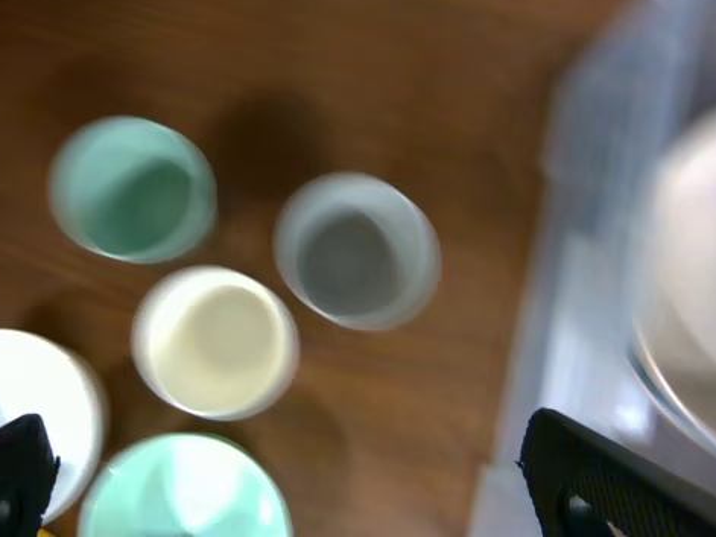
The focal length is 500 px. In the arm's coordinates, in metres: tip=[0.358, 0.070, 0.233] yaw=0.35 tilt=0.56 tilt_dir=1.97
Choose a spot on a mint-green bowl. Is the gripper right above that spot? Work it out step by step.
Mint-green bowl: pixel (181, 489)
Where the gripper would land: (301, 349)
Offset right in the picture: about -0.079 m
Offset up in the picture: about -0.094 m
Picture right, in the arm's axes = (cos(yaw), sin(yaw)) = (cos(0.35), sin(0.35)) = (0.939, 0.343)
Picture up, in the arm's axes = (-sin(yaw), cos(yaw)) = (-0.343, 0.939)
Move = offset right * picture right + offset up * picture up = -0.079 * (0.939, 0.343) + (-0.094) * (-0.343, 0.939) = (-0.042, -0.115) m
New position = tip + move = (0.358, 0.070) + (-0.042, -0.115) = (0.316, -0.045) m
Distance to move = sqrt((-0.042)^2 + (-0.115)^2) = 0.122 m
Lined up (within 0.02 m)? 0.122 >= 0.02, so no
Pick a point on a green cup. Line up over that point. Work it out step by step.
Green cup: pixel (131, 184)
Where the gripper would land: (301, 349)
Offset right in the picture: about -0.112 m
Offset up in the picture: about 0.106 m
Picture right, in the arm's axes = (cos(yaw), sin(yaw)) = (cos(0.35), sin(0.35)) = (0.939, 0.343)
Picture up, in the arm's axes = (-sin(yaw), cos(yaw)) = (-0.343, 0.939)
Move = offset right * picture right + offset up * picture up = -0.112 * (0.939, 0.343) + 0.106 * (-0.343, 0.939) = (-0.142, 0.061) m
New position = tip + move = (0.358, 0.070) + (-0.142, 0.061) = (0.216, 0.131) m
Distance to move = sqrt((-0.142)^2 + 0.061^2) = 0.155 m
Lined up to begin with (within 0.02 m)? 0.155 >= 0.02, so no
